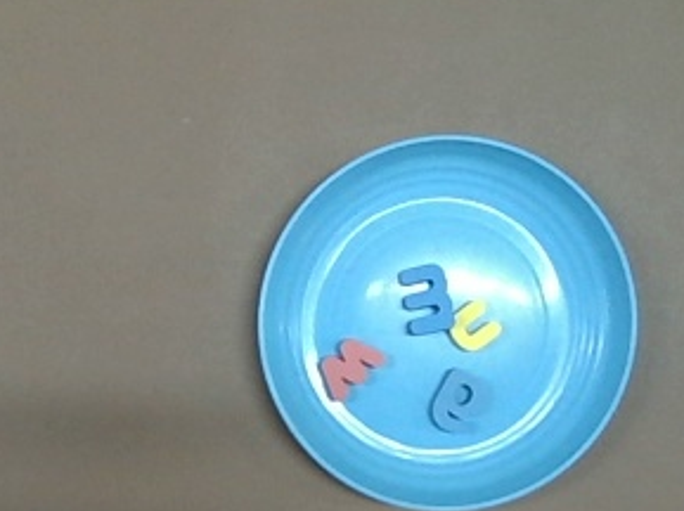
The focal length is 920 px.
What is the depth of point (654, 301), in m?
0.497
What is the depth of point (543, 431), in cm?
49.3
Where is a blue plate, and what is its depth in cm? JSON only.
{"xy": [448, 313], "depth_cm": 49.6}
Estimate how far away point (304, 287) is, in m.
0.498
